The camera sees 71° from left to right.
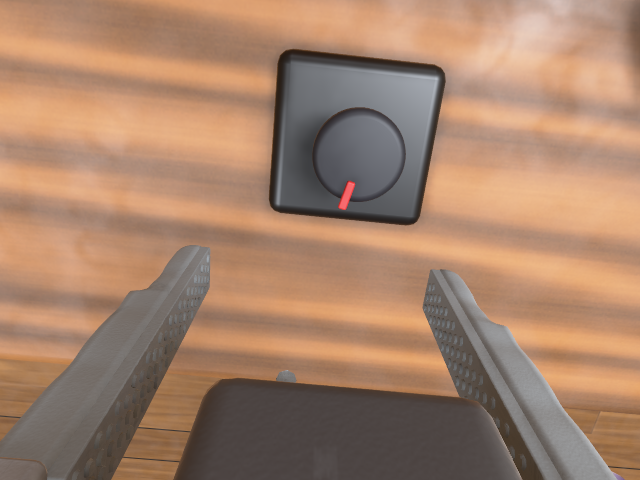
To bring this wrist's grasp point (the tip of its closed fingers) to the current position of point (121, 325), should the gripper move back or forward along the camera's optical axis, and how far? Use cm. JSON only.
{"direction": "back", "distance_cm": 5.8}

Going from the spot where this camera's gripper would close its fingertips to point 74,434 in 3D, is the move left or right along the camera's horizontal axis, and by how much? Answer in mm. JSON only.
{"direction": "left", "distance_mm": 43}

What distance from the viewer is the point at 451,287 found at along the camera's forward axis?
0.151m

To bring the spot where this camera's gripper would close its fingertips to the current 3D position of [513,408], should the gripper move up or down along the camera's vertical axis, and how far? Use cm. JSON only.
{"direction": "down", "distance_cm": 2.2}

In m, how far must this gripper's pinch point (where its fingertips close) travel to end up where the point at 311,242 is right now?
0.107

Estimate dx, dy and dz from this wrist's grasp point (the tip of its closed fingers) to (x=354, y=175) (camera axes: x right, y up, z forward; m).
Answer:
(0.017, 0.044, 0.043)

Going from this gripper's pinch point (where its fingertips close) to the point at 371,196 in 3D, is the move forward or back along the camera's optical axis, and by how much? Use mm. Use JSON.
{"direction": "forward", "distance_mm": 46}

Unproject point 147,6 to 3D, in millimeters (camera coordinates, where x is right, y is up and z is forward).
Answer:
(-88, 119, 229)

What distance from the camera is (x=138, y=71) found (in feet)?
0.787

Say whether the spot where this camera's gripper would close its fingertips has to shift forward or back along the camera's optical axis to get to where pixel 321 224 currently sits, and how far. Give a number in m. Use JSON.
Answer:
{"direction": "forward", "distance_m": 0.102}

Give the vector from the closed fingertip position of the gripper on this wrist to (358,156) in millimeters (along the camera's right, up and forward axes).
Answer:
(18, 53, 39)

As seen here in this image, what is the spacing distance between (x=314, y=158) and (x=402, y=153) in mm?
41

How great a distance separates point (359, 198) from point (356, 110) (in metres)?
0.041

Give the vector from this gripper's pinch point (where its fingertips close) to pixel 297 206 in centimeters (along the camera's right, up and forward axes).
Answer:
(-1.2, 3.3, 8.9)

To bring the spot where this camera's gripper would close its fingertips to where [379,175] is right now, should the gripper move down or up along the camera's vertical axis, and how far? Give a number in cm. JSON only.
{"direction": "up", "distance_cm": 4.4}

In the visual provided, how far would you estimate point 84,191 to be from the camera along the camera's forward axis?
0.864 ft

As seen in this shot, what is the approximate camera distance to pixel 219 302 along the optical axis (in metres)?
0.289

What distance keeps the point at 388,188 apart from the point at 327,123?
1.64 inches

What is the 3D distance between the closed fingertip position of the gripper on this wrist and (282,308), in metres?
0.128

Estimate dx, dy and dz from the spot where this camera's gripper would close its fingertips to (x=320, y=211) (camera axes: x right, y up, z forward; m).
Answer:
(0.001, 0.031, 0.090)
